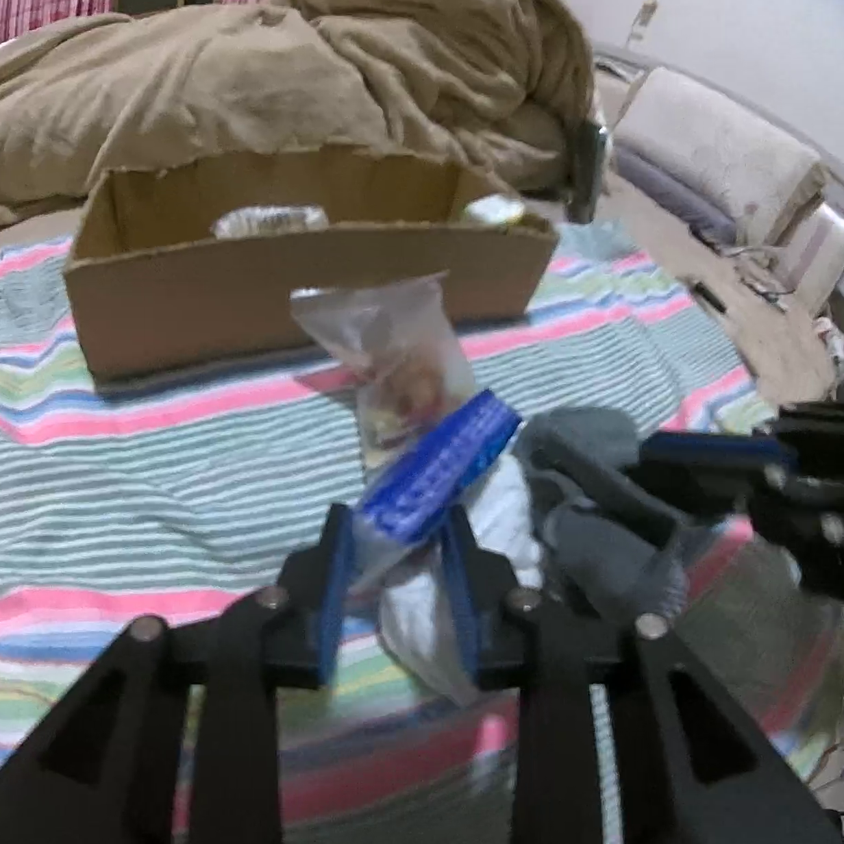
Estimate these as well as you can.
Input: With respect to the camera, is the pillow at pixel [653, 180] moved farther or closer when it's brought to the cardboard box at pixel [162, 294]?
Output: closer
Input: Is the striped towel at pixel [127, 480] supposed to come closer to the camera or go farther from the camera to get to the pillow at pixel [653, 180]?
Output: farther
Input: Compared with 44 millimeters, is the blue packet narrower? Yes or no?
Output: yes
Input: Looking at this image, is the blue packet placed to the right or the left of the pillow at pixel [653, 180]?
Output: left
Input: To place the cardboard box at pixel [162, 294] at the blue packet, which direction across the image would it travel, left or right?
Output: right
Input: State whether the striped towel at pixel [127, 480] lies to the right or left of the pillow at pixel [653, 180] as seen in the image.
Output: left
